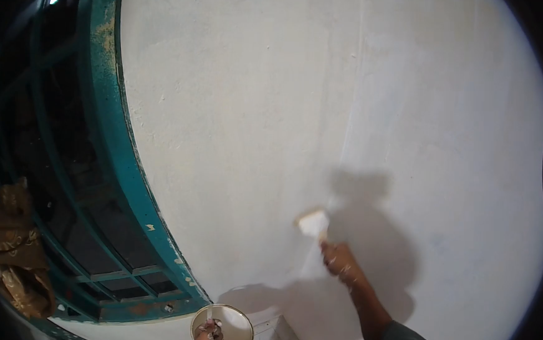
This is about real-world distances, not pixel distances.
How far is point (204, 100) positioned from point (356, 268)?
407mm

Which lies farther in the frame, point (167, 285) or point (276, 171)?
point (167, 285)

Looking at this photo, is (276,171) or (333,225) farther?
(333,225)

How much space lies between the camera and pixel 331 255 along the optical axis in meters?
0.366

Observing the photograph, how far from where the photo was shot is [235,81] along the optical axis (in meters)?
0.242

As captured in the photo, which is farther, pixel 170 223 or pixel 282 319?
pixel 282 319

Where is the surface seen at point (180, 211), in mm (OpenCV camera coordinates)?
(-159, 73, 306)

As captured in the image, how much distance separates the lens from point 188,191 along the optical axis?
0.962 ft

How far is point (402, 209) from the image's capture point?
0.314m

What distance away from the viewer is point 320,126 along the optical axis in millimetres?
357

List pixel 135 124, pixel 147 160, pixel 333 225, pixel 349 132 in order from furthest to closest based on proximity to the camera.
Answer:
1. pixel 333 225
2. pixel 349 132
3. pixel 147 160
4. pixel 135 124

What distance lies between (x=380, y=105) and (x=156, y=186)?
0.414 m

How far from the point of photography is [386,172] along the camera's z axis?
334 mm

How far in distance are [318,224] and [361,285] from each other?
0.184 meters

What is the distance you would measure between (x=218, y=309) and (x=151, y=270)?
0.974 feet

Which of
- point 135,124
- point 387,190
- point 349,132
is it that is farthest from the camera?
point 349,132

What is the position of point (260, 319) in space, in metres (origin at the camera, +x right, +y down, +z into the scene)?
(-0.067, 1.058, 1.055)

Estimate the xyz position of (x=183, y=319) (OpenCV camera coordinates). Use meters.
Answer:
(-0.344, 0.596, 0.530)

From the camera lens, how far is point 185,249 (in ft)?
1.184

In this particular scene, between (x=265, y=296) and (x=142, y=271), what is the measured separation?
56.1cm

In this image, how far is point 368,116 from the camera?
1.109 ft

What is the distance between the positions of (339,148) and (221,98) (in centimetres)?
28.7

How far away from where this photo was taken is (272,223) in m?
0.445
